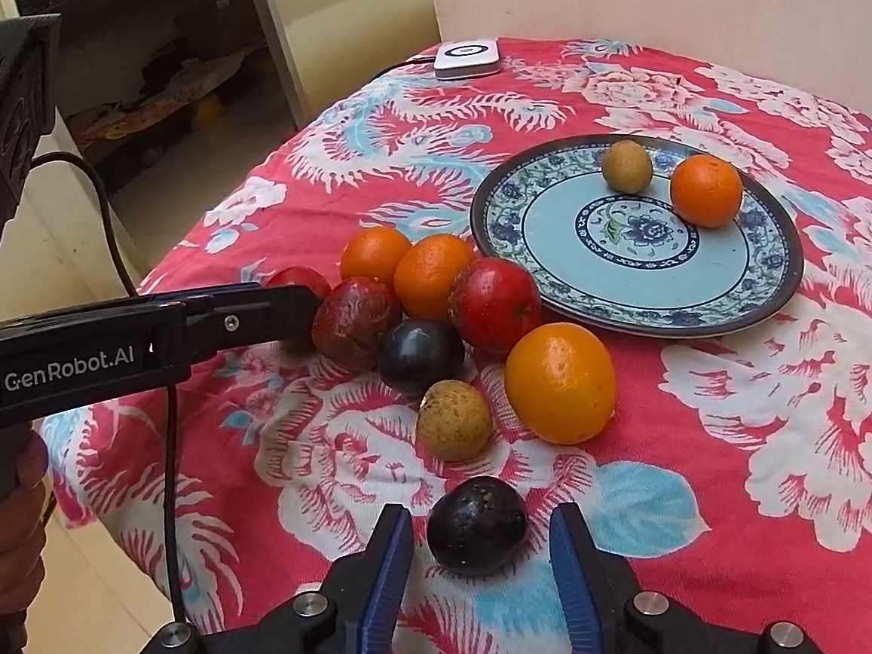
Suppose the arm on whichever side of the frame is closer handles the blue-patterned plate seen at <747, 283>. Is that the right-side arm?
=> yes
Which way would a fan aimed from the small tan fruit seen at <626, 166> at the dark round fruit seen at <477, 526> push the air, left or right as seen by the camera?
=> left
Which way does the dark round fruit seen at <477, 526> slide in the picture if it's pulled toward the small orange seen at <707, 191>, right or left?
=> right
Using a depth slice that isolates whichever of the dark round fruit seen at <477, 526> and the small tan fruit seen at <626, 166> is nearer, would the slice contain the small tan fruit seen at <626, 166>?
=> no
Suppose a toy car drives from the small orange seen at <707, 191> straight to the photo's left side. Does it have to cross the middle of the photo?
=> yes
